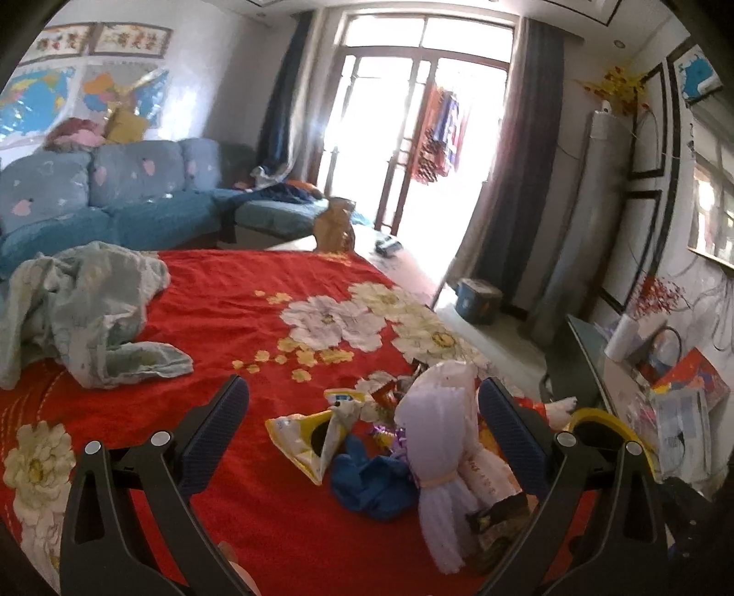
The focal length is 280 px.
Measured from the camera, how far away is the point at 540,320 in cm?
172.5

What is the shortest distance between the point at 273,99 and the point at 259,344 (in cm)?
282.2

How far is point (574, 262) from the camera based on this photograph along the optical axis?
4.839ft

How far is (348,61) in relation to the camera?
2106 millimetres

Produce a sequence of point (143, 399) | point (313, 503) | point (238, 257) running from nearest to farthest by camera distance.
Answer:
point (313, 503), point (143, 399), point (238, 257)

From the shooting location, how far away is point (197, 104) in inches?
79.00

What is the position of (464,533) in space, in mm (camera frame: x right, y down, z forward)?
(68, 161, 136)

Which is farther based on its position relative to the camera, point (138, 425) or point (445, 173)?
point (445, 173)

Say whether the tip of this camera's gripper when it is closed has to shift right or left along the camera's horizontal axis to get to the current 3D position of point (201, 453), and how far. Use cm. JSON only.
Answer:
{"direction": "left", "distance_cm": 4.7}

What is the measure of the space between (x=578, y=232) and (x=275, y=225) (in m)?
2.019

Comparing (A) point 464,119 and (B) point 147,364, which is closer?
(B) point 147,364

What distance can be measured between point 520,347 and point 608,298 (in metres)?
0.730

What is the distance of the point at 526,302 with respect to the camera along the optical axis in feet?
6.549

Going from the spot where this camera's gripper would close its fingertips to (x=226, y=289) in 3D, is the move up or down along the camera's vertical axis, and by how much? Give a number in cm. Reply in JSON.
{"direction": "up", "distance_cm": 5.5}

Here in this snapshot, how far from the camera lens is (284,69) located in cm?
201.6

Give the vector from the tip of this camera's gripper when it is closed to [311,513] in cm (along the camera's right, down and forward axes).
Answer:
(-4.1, 12.7, 3.7)

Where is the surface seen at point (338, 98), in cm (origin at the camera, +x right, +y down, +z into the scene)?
(-26.8, -204.0, 230.0)

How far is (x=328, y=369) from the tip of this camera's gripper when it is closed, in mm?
212

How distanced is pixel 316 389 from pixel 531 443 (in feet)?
0.859

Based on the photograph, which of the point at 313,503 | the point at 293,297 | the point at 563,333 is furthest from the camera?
the point at 563,333

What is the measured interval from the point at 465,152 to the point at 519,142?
976mm

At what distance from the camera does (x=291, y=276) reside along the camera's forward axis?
0.557 metres

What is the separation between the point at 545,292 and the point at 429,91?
6.570ft

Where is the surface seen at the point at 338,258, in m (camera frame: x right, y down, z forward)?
(-0.068, -0.107, 0.703)

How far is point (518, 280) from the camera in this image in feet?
6.545

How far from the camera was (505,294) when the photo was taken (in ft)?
6.687

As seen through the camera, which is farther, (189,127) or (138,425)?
(189,127)
